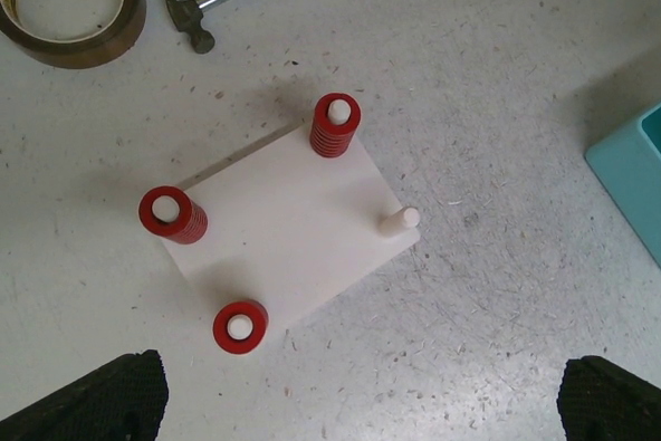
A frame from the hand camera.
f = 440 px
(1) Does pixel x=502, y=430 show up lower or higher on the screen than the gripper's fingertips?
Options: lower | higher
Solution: lower
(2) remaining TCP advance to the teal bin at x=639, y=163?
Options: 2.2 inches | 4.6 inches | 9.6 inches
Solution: 9.6 inches
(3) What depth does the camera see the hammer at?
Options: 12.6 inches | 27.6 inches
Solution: 12.6 inches
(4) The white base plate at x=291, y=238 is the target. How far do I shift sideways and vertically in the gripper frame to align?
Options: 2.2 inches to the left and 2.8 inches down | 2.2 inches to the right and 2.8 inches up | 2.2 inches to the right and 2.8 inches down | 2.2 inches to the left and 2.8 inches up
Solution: 2.2 inches to the left and 2.8 inches down
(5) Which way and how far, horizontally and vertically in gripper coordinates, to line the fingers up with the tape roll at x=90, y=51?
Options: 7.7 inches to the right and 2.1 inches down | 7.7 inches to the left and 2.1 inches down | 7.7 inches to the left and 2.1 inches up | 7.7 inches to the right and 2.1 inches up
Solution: 7.7 inches to the left and 2.1 inches up
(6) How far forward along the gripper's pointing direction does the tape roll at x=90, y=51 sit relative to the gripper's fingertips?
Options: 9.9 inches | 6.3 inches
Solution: 9.9 inches
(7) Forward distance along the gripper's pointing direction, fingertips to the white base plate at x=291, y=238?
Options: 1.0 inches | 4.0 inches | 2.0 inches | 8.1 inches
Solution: 8.1 inches
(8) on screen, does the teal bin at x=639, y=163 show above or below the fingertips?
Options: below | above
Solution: above
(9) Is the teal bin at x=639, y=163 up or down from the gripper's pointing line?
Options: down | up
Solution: down
